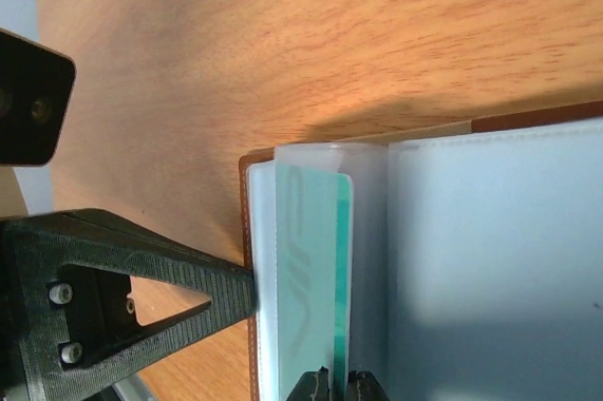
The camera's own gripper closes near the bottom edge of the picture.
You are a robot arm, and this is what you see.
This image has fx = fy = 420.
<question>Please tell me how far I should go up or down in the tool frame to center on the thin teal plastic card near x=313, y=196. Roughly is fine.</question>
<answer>Go 4 centimetres up.</answer>
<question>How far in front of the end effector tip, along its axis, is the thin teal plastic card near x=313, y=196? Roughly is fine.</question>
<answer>It's 3 centimetres.</answer>
